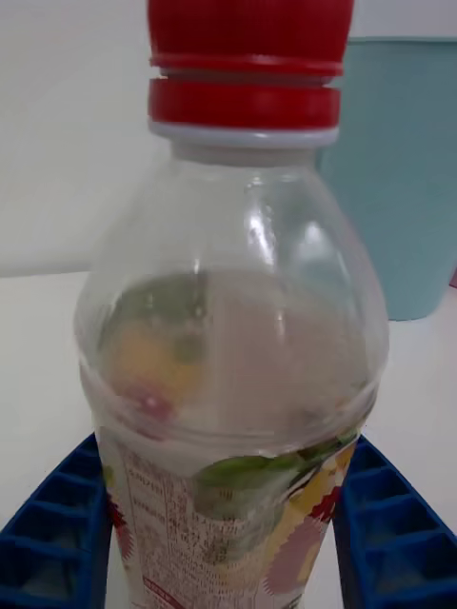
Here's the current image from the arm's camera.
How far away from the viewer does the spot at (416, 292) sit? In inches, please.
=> 13.9 inches
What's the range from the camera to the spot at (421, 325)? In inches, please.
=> 14.4 inches
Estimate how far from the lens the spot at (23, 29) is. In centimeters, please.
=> 30.1 centimeters
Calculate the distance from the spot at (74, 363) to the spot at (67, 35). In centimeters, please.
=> 27.2 centimeters
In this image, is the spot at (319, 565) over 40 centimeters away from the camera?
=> nope
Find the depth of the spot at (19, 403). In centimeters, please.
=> 25.0 centimeters
